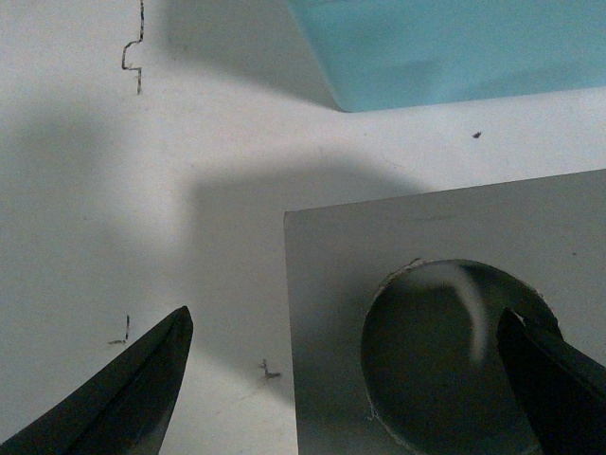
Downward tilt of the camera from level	73°
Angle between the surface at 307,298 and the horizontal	4°
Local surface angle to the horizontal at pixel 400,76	83°
